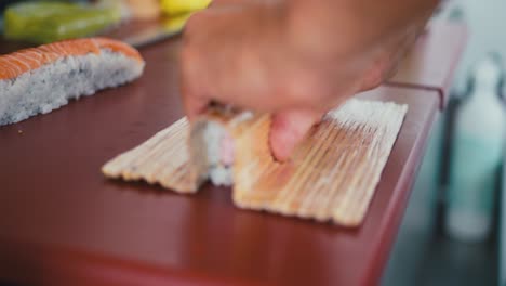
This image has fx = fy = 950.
| the bamboo rolling mat near 293,182 camera range | 68.3 centimeters |
